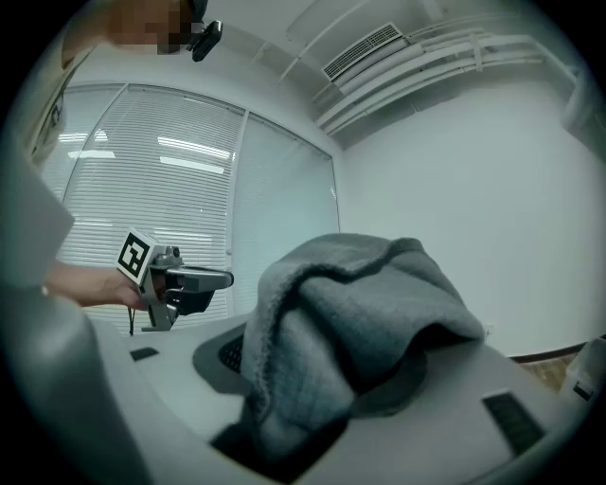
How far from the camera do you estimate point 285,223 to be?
3.609ft

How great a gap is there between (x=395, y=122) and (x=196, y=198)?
212.2 centimetres

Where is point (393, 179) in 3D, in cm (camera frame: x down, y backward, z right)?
(-65.9, -131.3, 94.5)

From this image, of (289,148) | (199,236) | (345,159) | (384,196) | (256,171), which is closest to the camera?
(199,236)

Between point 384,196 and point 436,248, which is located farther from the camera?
point 384,196

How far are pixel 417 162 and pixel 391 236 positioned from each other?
2.653ft

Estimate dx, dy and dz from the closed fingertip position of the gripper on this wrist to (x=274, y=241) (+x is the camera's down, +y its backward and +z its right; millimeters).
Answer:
(-55, -911, -213)

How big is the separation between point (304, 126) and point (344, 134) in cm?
80.7

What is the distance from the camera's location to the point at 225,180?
82.8 centimetres

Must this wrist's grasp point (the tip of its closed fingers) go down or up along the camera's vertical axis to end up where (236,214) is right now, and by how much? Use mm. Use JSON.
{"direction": "up", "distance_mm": 225}

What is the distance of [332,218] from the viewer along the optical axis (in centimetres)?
149.3

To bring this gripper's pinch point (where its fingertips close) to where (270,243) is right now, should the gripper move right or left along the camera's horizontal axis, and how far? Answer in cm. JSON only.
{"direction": "left", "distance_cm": 23.5}

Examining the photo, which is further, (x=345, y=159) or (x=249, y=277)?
(x=345, y=159)

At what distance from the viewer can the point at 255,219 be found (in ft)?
3.09

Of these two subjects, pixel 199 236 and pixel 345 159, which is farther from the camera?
pixel 345 159

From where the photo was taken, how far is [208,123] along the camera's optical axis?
29.51 inches

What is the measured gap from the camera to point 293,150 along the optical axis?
4.092 ft

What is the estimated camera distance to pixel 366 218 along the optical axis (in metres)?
1.56

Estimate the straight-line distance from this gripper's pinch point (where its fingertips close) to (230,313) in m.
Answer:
0.84

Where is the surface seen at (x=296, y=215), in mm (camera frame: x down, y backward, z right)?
(-216, -1182, -65)

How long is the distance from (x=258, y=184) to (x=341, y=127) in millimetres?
1411

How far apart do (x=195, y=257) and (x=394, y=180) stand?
1828mm

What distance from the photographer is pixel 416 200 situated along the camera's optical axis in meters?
1.14

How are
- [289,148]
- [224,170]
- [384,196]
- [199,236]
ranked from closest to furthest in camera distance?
[199,236]
[224,170]
[289,148]
[384,196]

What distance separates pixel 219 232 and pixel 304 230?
0.67 m

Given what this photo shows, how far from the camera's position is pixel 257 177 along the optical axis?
98.3 centimetres

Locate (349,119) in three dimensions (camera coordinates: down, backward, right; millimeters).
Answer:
(-1473, -1384, 548)
